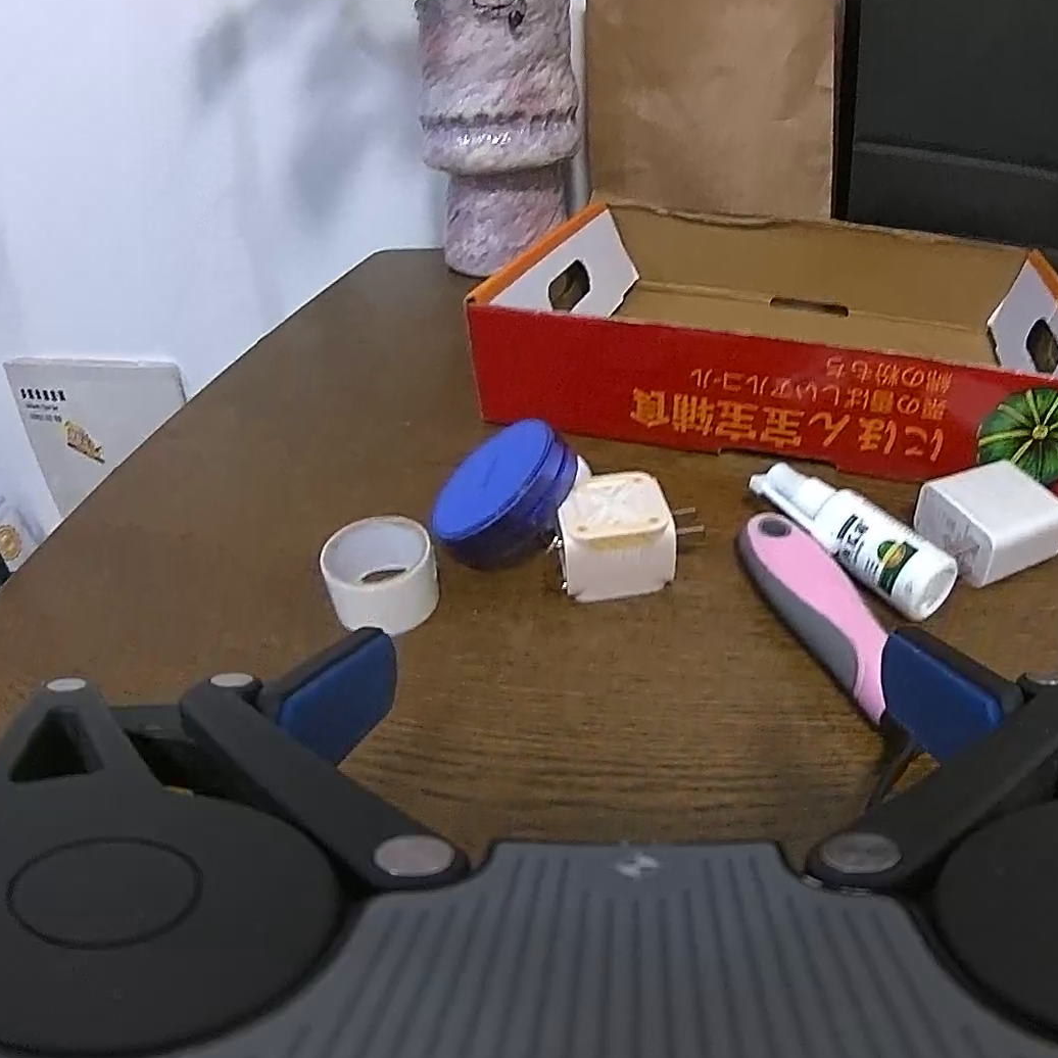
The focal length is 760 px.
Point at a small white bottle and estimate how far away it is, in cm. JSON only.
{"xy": [857, 540], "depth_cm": 28.1}
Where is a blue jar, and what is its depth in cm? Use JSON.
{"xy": [496, 491], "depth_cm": 28.7}
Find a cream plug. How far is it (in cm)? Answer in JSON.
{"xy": [620, 548], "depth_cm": 27.6}
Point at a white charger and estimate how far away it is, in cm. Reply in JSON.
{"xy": [993, 523], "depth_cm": 28.2}
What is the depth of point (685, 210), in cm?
53.8
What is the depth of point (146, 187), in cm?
71.7
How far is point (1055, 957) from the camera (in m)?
0.04
